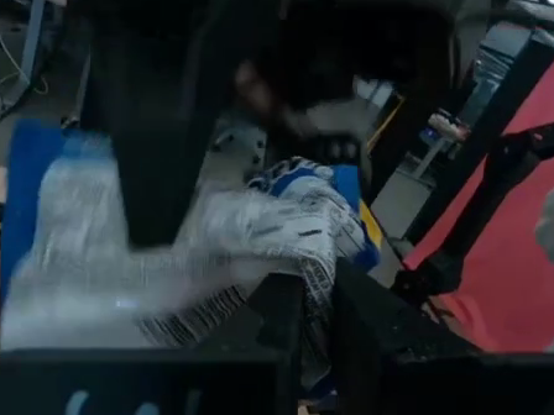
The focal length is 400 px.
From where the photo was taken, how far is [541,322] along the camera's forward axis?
7.784 feet

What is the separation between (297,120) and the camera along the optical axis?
18.3 centimetres

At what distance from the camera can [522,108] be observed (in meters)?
2.587

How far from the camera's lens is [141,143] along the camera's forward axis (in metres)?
0.113

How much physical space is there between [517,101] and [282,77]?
9.802 ft

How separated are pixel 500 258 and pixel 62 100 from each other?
3238 mm

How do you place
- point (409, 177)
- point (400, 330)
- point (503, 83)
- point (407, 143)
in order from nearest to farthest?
point (400, 330), point (407, 143), point (503, 83), point (409, 177)

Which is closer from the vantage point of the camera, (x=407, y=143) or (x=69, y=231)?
(x=69, y=231)

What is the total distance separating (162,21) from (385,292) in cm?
9.3

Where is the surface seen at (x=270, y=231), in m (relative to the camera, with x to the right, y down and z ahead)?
(-0.002, 0.006, 0.101)

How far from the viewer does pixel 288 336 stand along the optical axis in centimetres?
6.3

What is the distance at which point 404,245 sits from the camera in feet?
11.063

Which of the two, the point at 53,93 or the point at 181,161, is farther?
the point at 53,93

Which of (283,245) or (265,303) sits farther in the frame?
(283,245)

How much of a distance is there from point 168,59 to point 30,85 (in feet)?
10.347

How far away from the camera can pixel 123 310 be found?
0.107 metres

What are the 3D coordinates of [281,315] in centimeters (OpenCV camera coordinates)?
(0.1, 1.9, 7.0)

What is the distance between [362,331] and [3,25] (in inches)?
161.03

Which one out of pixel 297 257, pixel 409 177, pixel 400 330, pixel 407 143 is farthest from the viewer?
pixel 409 177

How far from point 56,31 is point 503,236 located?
11.747 feet

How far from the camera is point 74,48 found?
3238mm

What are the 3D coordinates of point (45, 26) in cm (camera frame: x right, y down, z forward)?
(-158.2, -123.5, 271.1)

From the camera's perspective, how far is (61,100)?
2714 millimetres
